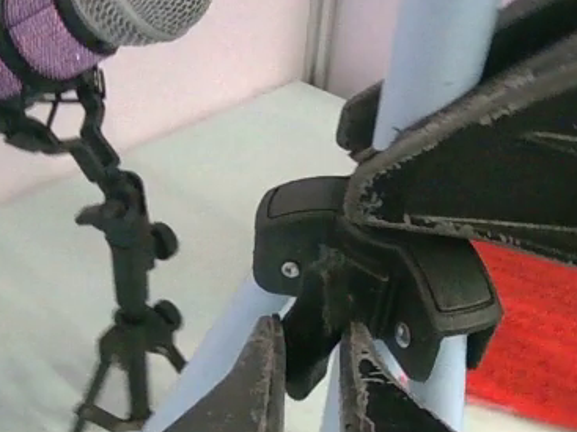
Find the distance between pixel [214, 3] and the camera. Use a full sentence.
The range from the camera to pixel [214, 3] is 765 mm.

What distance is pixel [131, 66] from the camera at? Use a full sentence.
From the viewpoint of this photo, pixel [131, 66] is 709 mm away.

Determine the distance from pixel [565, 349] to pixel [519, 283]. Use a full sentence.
The actual distance between pixel [565, 349] and pixel [519, 283] is close to 84 mm.

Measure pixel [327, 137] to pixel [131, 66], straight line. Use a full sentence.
The actual distance between pixel [327, 137] and pixel [131, 66] is close to 242 mm.

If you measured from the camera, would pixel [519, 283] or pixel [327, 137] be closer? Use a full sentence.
Of pixel [519, 283] and pixel [327, 137], the shallower in depth is pixel [519, 283].

